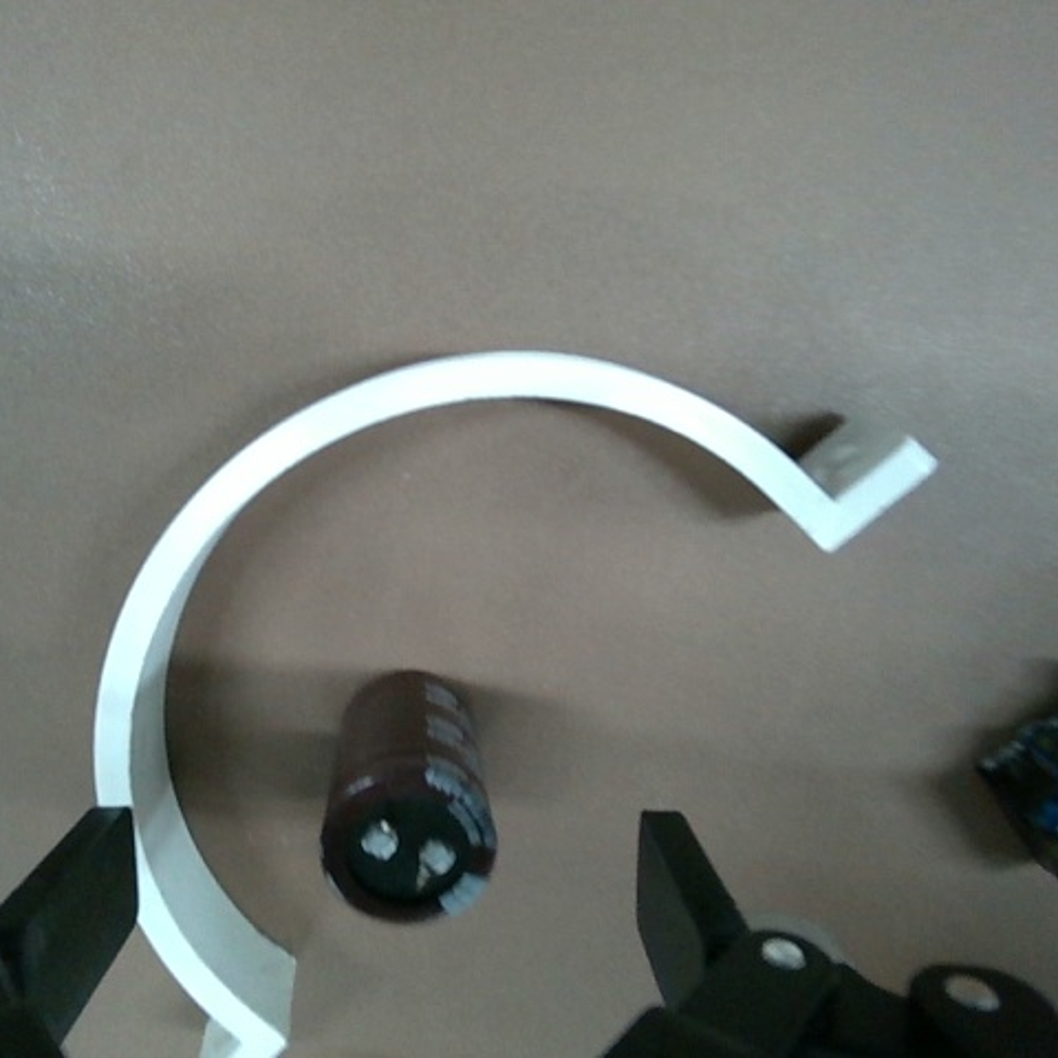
1. If you counted objects on each side of the photo's vertical midline, which side's count, right or left, would include the curved white strip?
1. right
2. left
1
2. Which object has less sideways clearance from the picture's left border, the capacitor or the curved white strip?
1. the capacitor
2. the curved white strip
1
3. Reading the picture upward from its lower edge, which comes last, the curved white strip or the capacitor?
1. the curved white strip
2. the capacitor
1
